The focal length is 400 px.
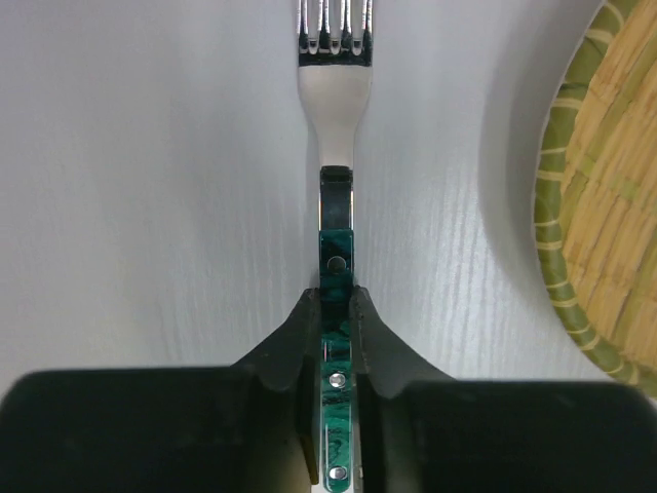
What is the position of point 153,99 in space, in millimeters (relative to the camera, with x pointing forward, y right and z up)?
(126, -57, 47)

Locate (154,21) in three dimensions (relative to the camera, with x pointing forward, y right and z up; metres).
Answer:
(0.120, -0.054, 0.068)

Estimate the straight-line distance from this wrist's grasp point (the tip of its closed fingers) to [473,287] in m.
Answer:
0.05

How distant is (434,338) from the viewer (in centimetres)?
15.4

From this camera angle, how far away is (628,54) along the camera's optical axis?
12.0 cm

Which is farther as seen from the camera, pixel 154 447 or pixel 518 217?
pixel 518 217

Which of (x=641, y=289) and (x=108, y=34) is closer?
(x=108, y=34)

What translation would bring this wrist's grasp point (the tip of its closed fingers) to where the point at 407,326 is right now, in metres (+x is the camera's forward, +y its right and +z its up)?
(0.003, 0.027, -0.011)

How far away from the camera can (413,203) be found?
0.14m

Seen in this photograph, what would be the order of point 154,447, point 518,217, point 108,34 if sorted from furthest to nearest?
point 518,217, point 108,34, point 154,447

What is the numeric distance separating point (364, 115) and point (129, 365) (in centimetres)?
12.5

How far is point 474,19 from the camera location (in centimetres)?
12.5

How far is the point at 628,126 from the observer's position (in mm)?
129

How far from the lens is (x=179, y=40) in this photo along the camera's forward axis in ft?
0.40

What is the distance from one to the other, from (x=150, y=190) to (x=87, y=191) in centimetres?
2.1

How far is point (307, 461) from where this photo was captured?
0.08 m

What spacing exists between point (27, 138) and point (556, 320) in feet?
0.65

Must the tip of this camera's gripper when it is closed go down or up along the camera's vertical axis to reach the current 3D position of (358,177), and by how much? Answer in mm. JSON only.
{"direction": "up", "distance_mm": 43}

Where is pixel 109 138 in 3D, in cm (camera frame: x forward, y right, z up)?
(12.8, -7.2, 3.5)

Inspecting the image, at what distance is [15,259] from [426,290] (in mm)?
145

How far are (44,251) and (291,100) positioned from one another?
9.9 centimetres

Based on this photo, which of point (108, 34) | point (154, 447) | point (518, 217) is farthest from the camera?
point (518, 217)

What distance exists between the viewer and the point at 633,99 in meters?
0.13

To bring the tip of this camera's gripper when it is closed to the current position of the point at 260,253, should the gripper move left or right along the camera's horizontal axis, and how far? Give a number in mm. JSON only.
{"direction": "left", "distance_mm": 27}

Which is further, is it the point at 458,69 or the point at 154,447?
the point at 458,69

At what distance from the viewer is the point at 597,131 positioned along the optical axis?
127 mm

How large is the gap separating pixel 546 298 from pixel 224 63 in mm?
142
